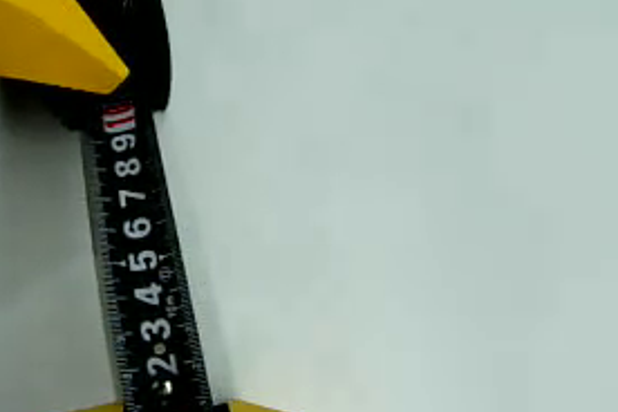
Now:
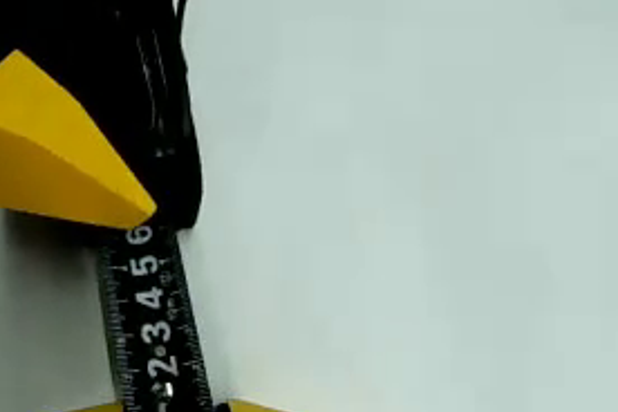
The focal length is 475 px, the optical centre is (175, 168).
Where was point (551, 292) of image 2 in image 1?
[523, 202]
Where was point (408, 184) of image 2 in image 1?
[378, 92]
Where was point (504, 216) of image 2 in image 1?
[474, 127]
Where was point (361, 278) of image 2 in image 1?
[333, 174]
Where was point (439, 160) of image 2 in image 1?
[410, 72]
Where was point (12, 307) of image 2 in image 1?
[4, 205]
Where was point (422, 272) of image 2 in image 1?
[392, 171]
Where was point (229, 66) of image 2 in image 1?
out of view
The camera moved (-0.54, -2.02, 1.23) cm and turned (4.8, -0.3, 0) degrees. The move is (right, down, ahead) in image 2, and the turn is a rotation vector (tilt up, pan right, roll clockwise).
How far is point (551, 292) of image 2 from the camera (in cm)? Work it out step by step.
Match in image 1: (523, 202)
Lens distortion: too large to triangulate
Depth ≈ 12.7 cm
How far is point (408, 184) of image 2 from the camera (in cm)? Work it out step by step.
Match in image 1: (378, 92)
Lens distortion: too large to triangulate
Depth ≈ 15.3 cm
